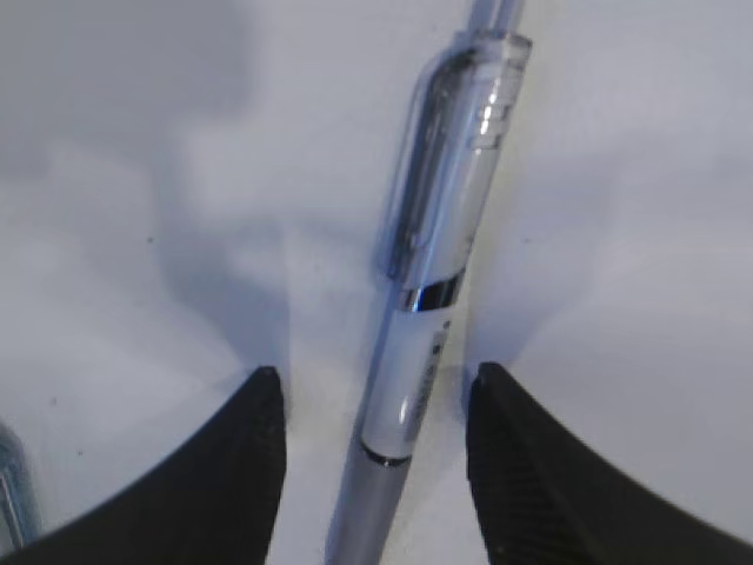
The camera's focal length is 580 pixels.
**Question:** Does the extended centerline of the gripper come within 0.03 m of the pen near 474,85?
**Answer:** No.

**Question:** So how far away from us is the pen near 474,85 in this picture?
**Answer:** 0.100 m.

